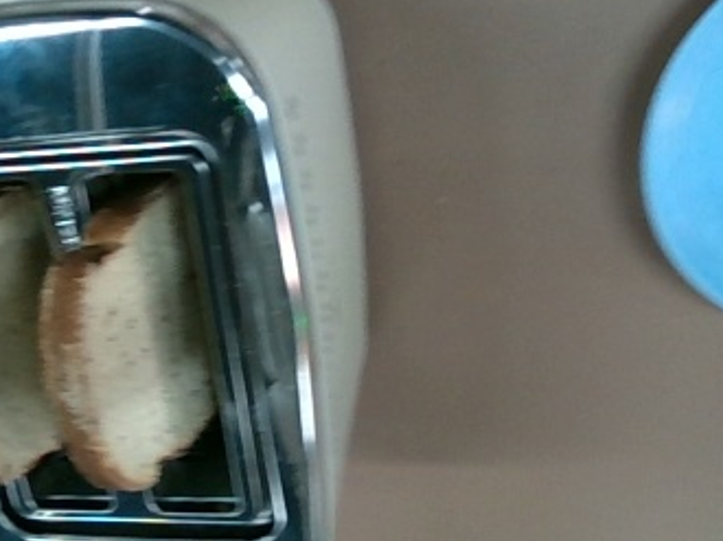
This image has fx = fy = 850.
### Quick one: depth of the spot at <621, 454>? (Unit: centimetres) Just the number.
51.0

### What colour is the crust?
The crust is brown.

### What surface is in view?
A plain brownish surface.

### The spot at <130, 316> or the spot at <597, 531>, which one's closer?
spot at <130, 316>

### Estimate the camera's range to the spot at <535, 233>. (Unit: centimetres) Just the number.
45.8

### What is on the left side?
A toaster with bread in it.

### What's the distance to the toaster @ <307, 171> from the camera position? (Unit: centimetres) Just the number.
29.7

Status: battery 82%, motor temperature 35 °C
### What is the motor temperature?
The motor temperature is 35 °C.

